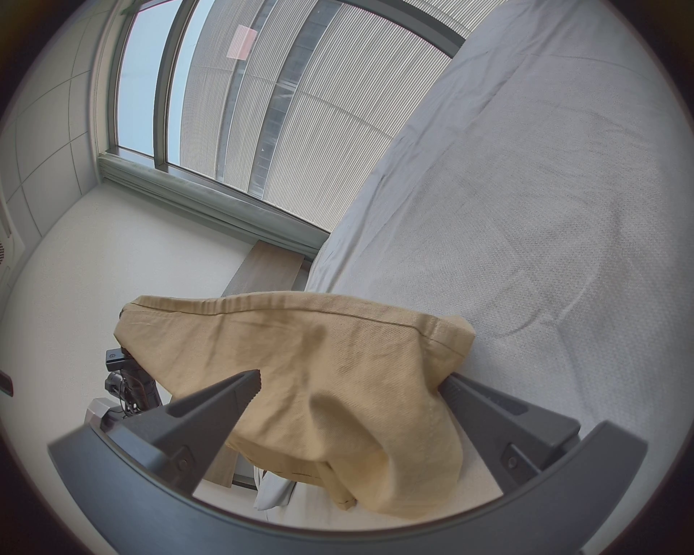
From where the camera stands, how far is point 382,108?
2.512ft

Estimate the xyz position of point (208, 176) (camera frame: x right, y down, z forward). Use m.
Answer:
(-1.086, -0.796, 1.160)

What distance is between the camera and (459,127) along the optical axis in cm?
24.6

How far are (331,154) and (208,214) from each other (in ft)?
3.29

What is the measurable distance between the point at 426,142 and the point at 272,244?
127.7 cm

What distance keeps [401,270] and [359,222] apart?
0.41m

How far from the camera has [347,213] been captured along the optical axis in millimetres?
1016

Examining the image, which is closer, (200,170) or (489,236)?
(489,236)

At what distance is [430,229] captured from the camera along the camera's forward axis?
239 mm

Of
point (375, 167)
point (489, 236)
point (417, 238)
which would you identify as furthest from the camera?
point (375, 167)

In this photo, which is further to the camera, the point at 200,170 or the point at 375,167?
the point at 200,170

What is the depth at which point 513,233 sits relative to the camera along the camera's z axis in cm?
12.1

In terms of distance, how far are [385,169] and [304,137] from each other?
661 millimetres

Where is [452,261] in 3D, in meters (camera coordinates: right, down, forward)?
(0.111, -0.017, 0.180)

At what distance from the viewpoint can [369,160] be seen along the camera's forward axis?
0.99 m

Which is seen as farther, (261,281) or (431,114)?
(261,281)

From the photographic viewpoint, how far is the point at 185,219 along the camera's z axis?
1.21 metres

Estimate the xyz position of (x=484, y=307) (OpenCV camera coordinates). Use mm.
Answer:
(110, 23, 128)

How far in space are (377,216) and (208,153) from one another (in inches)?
56.58

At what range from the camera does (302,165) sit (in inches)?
41.95

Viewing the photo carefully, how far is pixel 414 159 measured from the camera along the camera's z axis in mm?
390

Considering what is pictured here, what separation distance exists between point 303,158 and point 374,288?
3.545ft

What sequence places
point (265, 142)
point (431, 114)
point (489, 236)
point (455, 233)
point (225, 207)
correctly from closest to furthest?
point (489, 236) < point (455, 233) < point (431, 114) < point (265, 142) < point (225, 207)
